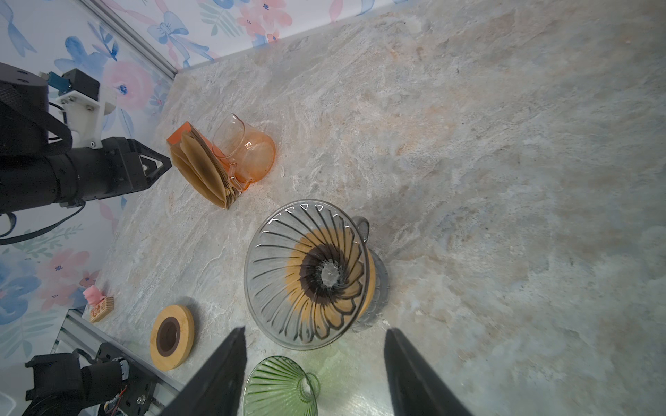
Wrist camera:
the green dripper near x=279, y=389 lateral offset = Left 43 mm.
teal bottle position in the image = No teal bottle in view.
